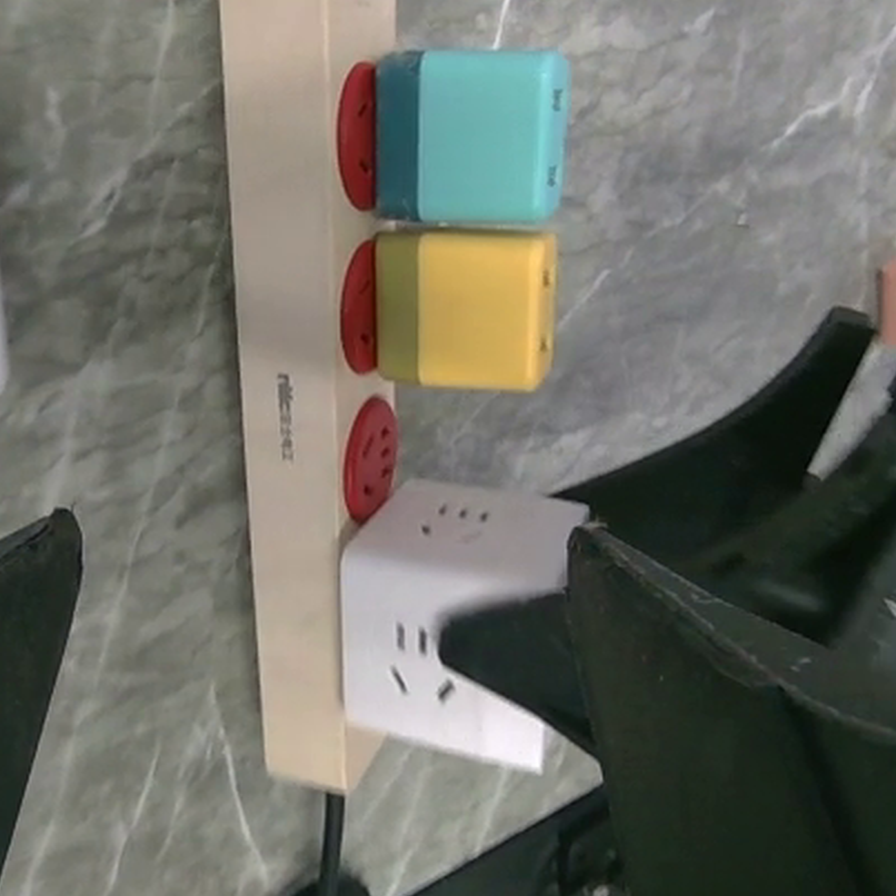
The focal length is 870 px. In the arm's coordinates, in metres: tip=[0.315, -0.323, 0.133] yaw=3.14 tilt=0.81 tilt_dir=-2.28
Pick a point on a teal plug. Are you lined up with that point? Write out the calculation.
Teal plug: pixel (474, 134)
Spot straight below the gripper: (96, 394)
Error right in the picture ~ 0.071 m
Error up in the picture ~ 0.069 m
Picture right, in the arm's axes = (cos(yaw), sin(yaw)) = (cos(3.14), sin(3.14)) = (-1.000, 0.002)
Picture up, in the arm's axes = (-sin(yaw), cos(yaw)) = (-0.002, -1.000)
Move = error right * picture right + error up * picture up = 0.071 * (-1.000, 0.002) + 0.069 * (-0.002, -1.000) = (-0.071, -0.069) m
Target = tip + move = (0.315, -0.323) + (-0.071, -0.069) = (0.244, -0.392) m
Length of the move = sqrt((-0.071)**2 + (-0.069)**2) = 0.099 m
Lined up (within 0.02 m)? 0.099 >= 0.02, so no
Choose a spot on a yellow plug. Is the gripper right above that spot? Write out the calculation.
Yellow plug: pixel (470, 307)
Spot straight below the gripper: (96, 394)
Error right in the picture ~ 0.079 m
Error up in the picture ~ 0.027 m
Picture right, in the arm's axes = (cos(yaw), sin(yaw)) = (cos(3.14), sin(3.14)) = (-1.000, 0.002)
Picture up, in the arm's axes = (-sin(yaw), cos(yaw)) = (-0.002, -1.000)
Move = error right * picture right + error up * picture up = 0.079 * (-1.000, 0.002) + 0.027 * (-0.002, -1.000) = (-0.079, -0.027) m
Target = tip + move = (0.315, -0.323) + (-0.079, -0.027) = (0.236, -0.350) m
Length of the move = sqrt((-0.079)**2 + (-0.027)**2) = 0.083 m
Lined up (within 0.02 m)? 0.083 >= 0.02, so no
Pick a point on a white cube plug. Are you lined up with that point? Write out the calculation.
White cube plug: pixel (392, 608)
Spot straight below the gripper: (96, 394)
Error right in the picture ~ 0.054 m
Error up in the picture ~ -0.052 m
Picture right, in the arm's axes = (cos(yaw), sin(yaw)) = (cos(3.14), sin(3.14)) = (-1.000, 0.002)
Picture up, in the arm's axes = (-sin(yaw), cos(yaw)) = (-0.002, -1.000)
Move = error right * picture right + error up * picture up = 0.054 * (-1.000, 0.002) + (-0.052) * (-0.002, -1.000) = (-0.054, 0.052) m
Target = tip + move = (0.315, -0.323) + (-0.054, 0.052) = (0.261, -0.271) m
Length of the move = sqrt((-0.054)**2 + 0.052**2) = 0.075 m
Lined up (within 0.02 m)? 0.075 >= 0.02, so no
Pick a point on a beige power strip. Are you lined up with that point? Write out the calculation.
Beige power strip: pixel (292, 345)
Spot straight below the gripper: (96, 394)
Error right in the picture ~ 0.039 m
Error up in the picture ~ 0.017 m
Picture right, in the arm's axes = (cos(yaw), sin(yaw)) = (cos(3.14), sin(3.14)) = (-1.000, 0.002)
Picture up, in the arm's axes = (-sin(yaw), cos(yaw)) = (-0.002, -1.000)
Move = error right * picture right + error up * picture up = 0.039 * (-1.000, 0.002) + 0.017 * (-0.002, -1.000) = (-0.039, -0.017) m
Target = tip + move = (0.315, -0.323) + (-0.039, -0.017) = (0.276, -0.340) m
Length of the move = sqrt((-0.039)**2 + (-0.017)**2) = 0.043 m
Lined up (within 0.02 m)? 0.043 >= 0.02, so no
